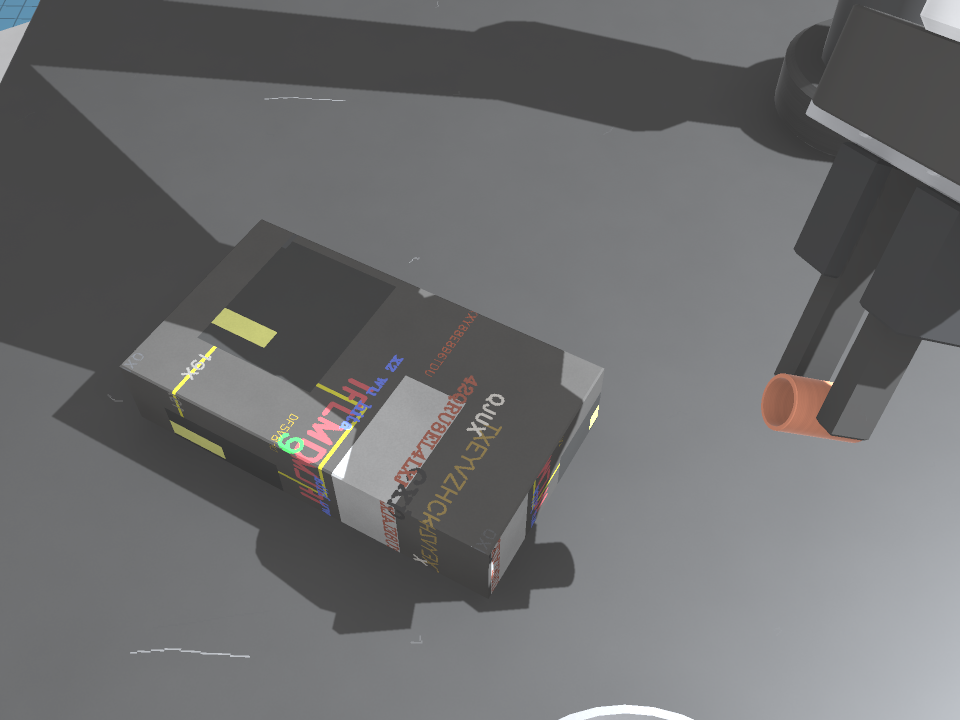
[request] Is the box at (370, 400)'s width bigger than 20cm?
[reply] nope
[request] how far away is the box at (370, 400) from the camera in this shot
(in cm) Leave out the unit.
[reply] 42.9
